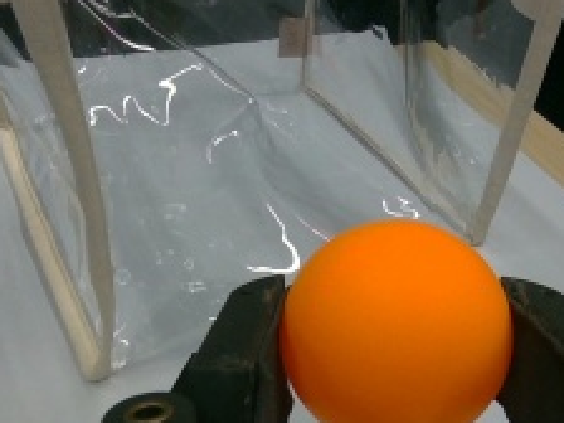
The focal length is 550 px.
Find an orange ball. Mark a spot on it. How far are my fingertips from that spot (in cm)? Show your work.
Where the fingertips would meet: pixel (389, 320), depth ≈ 11.2 cm
Orange ball: pixel (396, 336), depth ≈ 7.8 cm
Ahead = object depth − fingertip depth = 7.8 − 11.2 = -3.4 cm
Right of the fingertips ≈ -0.2 cm
Down from the fingertips ≈ 0.0 cm
Distance = √(ahead² + right² + down²) = √((-3.4)² + (-0.2)² + 0.0²) = 3.4 cm
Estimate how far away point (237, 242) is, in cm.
31.5
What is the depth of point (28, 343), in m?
0.252
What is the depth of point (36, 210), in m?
0.297
